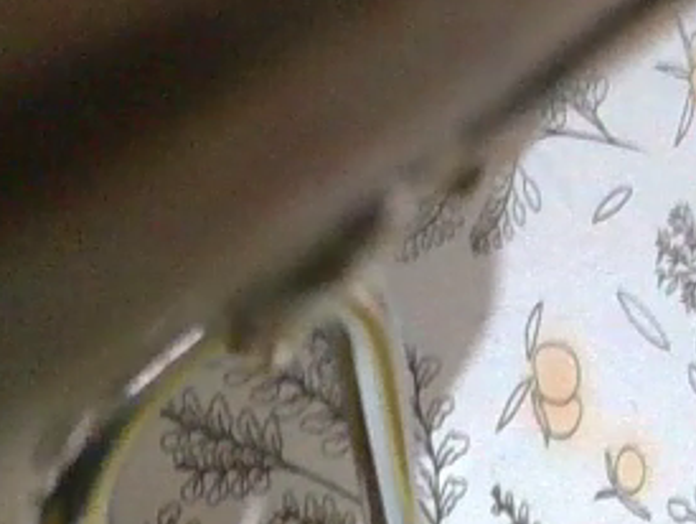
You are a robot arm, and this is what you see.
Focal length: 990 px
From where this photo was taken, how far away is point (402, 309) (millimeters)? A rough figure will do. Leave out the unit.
124
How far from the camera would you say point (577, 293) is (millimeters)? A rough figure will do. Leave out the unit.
144
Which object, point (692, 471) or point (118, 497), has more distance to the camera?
point (692, 471)
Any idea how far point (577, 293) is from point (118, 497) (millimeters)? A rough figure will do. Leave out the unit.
75
